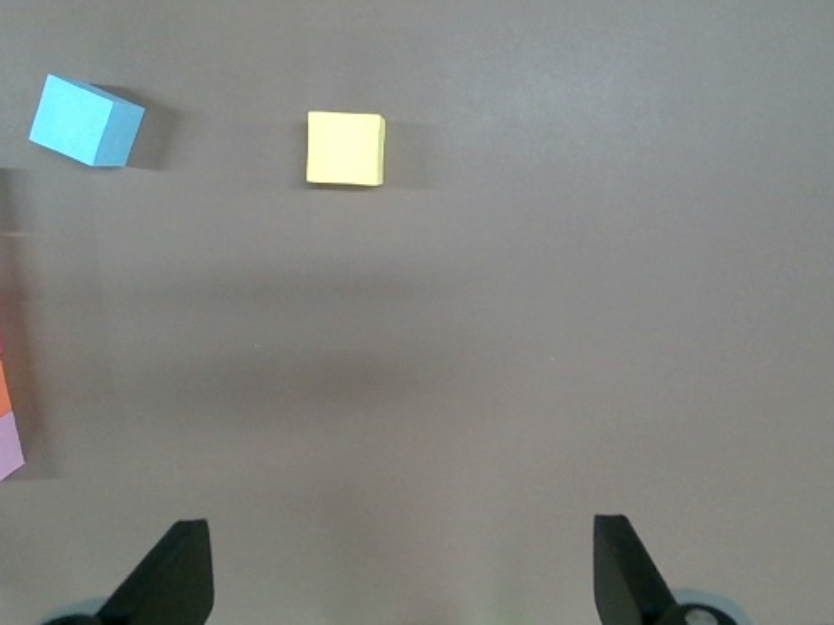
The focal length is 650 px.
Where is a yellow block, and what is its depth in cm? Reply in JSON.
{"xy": [344, 139], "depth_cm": 55.8}
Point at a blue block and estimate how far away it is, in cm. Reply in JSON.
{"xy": [86, 123], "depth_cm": 55.4}
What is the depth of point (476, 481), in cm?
68.0
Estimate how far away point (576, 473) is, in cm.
67.9
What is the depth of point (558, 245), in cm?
63.4
